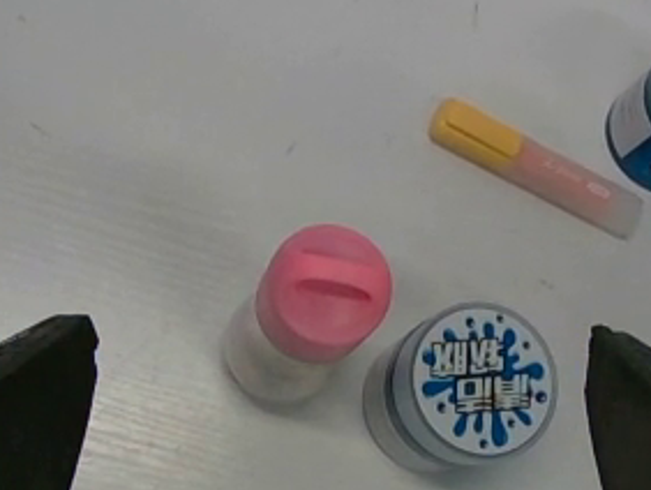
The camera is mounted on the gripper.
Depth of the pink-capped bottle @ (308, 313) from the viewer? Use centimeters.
29 centimeters
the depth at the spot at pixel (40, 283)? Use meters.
0.40 meters
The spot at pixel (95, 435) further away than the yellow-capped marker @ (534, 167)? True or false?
False
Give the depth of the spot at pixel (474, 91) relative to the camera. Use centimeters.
47 centimeters
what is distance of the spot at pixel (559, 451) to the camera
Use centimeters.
42 centimeters
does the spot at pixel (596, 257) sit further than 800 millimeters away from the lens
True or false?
False
